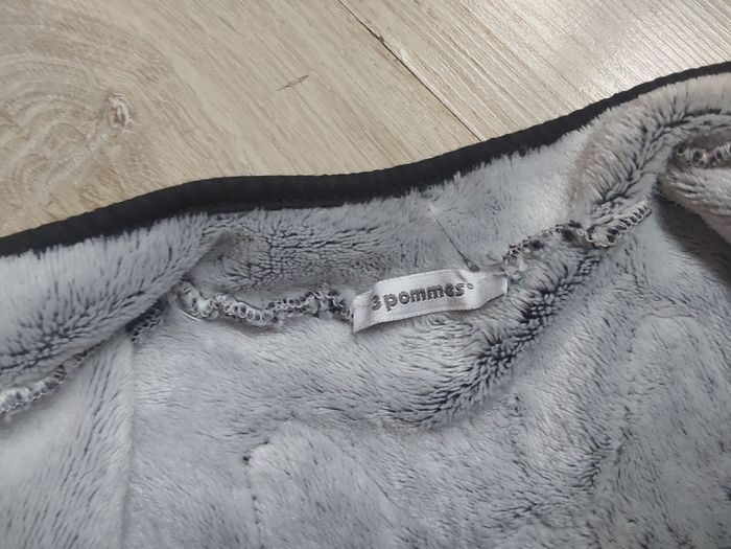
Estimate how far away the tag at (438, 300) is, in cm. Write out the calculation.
Endpoints: (349, 309), (508, 279)
Physical span ≈ 6.2 cm
Apparent span = sqrt((508 - 349)^2 + (309 - 279)^2) = 162 px
Focal length ≈ 590 px
Depth = focal length * physical span / apparent span = 590 * 6.2 / 162 = 22.6 cm
